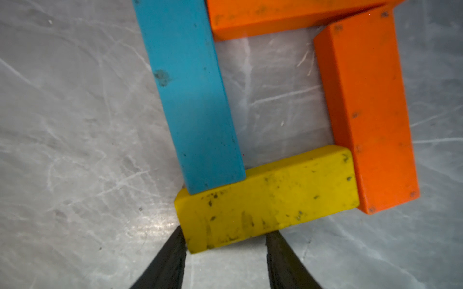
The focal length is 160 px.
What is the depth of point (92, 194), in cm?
9.4
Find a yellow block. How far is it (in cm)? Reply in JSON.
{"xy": [302, 188], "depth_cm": 8.2}
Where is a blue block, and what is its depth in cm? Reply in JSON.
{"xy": [172, 21], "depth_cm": 6.9}
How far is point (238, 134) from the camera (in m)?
0.091
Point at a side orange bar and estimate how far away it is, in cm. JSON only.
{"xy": [356, 45], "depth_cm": 7.4}
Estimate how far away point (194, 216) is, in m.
0.081
